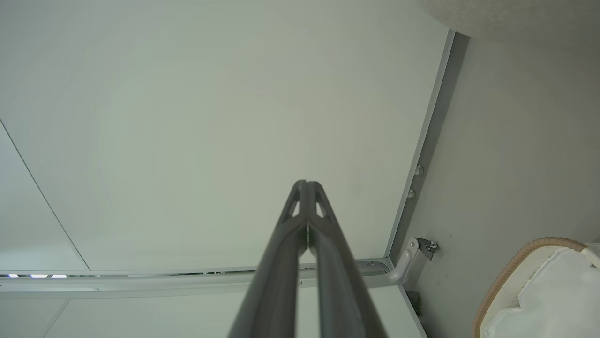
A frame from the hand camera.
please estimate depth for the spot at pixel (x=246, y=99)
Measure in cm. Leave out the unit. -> 60.4
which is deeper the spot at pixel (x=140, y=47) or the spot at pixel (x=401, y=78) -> spot at pixel (x=401, y=78)
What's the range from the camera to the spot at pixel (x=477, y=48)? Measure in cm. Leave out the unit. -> 56.6
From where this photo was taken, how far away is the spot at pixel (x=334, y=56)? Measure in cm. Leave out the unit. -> 57.1
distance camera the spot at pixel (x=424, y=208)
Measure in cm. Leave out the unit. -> 80.0
